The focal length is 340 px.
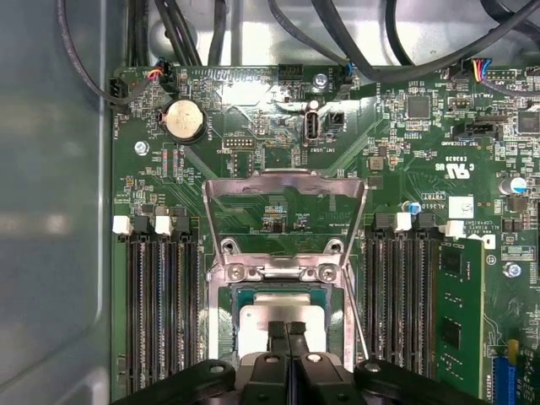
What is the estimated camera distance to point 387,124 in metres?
0.18

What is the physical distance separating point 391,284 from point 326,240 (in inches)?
1.58

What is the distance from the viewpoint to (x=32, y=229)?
0.12 meters

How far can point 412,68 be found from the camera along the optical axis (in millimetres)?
168

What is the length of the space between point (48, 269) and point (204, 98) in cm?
10.8

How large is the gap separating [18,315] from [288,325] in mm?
107

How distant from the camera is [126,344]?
0.571 feet

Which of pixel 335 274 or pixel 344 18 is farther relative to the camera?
pixel 344 18

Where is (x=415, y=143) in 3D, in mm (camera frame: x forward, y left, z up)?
(175, -78, 33)

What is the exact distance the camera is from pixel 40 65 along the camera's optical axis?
4.97 inches

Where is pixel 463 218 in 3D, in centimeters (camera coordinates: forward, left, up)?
(17.5, -10.3, -0.6)

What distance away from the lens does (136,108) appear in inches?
6.99

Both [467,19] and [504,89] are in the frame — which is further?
[467,19]

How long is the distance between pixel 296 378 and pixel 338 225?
0.274 ft

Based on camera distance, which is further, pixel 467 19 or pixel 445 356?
pixel 467 19

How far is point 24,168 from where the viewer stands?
11.9 cm

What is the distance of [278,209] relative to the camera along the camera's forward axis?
0.18 meters

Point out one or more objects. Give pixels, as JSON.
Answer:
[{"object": "cpu cover", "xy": [285, 180]}]
